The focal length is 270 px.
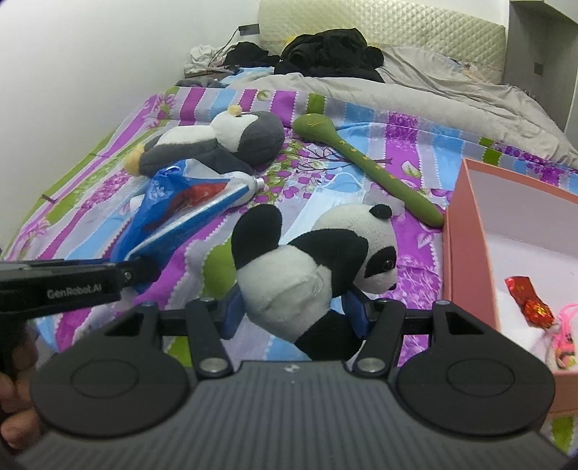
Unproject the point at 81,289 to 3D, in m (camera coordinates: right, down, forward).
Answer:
(-0.106, 0.033, 0.100)

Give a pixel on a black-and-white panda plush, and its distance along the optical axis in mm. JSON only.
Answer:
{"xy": [310, 268], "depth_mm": 121}

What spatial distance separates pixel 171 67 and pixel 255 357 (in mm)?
1849

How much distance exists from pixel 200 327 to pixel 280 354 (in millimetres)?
203

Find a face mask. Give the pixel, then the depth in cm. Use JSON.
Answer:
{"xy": [340, 195], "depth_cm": 43.9}

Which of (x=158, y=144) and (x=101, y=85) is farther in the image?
(x=101, y=85)

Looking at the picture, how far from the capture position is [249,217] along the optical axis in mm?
134

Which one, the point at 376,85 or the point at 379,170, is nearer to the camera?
the point at 379,170

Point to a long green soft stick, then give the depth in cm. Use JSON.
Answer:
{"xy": [364, 159], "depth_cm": 49.5}

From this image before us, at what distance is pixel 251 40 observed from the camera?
1.74 metres

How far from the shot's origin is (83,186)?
54.6cm

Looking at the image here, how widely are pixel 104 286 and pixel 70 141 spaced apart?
4.217ft

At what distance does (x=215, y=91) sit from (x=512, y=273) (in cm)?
89.5

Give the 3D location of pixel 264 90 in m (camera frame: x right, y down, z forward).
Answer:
(-0.085, -0.384, 0.708)

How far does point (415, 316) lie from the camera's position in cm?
8.5

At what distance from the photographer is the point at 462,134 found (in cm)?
55.8

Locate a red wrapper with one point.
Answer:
[531,299]

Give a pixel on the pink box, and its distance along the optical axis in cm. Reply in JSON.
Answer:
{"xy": [466, 231], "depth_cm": 25.0}

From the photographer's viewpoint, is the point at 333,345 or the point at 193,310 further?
the point at 333,345

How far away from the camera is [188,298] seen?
0.30m

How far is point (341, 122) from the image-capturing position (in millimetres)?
656

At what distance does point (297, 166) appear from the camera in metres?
0.53
